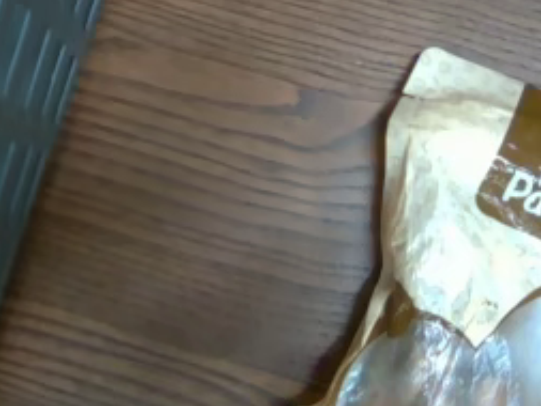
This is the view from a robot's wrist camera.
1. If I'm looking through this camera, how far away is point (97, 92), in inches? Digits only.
12.0
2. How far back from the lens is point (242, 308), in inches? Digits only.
11.9
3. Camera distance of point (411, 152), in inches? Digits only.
10.8
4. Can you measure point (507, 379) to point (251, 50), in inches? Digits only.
6.7
